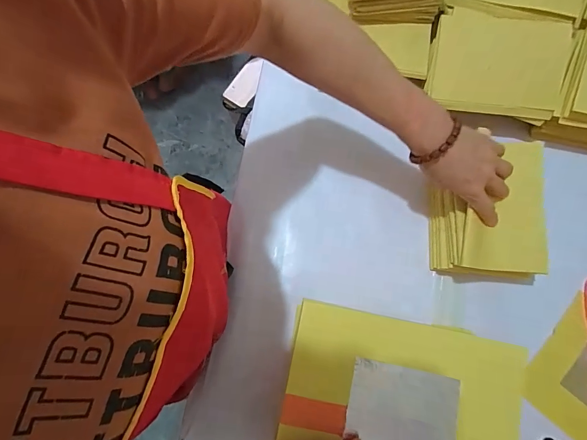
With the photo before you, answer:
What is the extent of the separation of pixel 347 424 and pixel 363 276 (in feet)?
0.690

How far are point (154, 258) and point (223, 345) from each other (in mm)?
301

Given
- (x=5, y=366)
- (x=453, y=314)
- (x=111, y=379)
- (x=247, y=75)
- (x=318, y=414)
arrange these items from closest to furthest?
(x=5, y=366) < (x=111, y=379) < (x=318, y=414) < (x=453, y=314) < (x=247, y=75)

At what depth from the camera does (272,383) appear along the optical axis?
42.8 cm

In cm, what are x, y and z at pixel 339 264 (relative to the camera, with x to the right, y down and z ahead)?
(6.9, 6.6, 50.5)

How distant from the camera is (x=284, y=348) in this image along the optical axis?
44.8cm

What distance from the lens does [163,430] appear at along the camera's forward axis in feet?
4.008

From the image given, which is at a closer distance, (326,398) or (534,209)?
(326,398)

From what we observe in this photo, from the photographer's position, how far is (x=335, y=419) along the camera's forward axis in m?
0.333

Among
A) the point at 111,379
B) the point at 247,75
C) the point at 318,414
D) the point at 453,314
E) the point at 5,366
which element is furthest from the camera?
the point at 247,75

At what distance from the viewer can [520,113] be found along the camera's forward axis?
1.474 feet

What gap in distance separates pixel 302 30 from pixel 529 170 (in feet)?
1.097

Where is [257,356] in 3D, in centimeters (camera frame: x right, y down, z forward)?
(-4.8, 18.1, 44.6)

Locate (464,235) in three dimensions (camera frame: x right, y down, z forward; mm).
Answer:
(197, 17, 388)

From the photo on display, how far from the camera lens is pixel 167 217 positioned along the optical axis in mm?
209

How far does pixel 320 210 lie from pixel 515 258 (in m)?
0.252

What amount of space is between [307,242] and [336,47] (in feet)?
0.943

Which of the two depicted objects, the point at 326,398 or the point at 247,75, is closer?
the point at 326,398

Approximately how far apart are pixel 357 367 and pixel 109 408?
0.235m

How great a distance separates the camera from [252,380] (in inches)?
16.94

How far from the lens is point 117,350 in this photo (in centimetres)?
18.3

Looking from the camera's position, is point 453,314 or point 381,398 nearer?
point 381,398

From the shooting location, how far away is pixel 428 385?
339 mm
